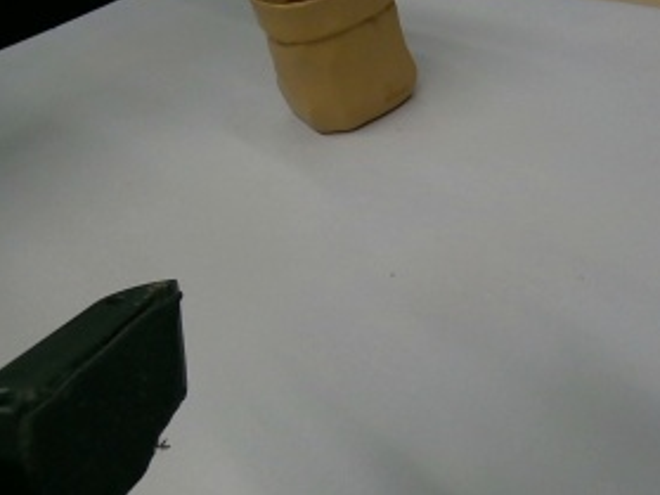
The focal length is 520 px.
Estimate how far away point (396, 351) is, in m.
0.199
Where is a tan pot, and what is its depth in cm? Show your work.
Pixel: (346, 72)
Endpoints: (276, 63), (401, 28)
Size in pixels = √((401 − 276)² + (63 − 28)²) = 130 px
Real size ≈ 7.3 cm
Depth = focal length × real size ÷ size in pixels = 520 × 7.3 ÷ 130 = 29.2 cm
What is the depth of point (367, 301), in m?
0.218
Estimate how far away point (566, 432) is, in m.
0.166
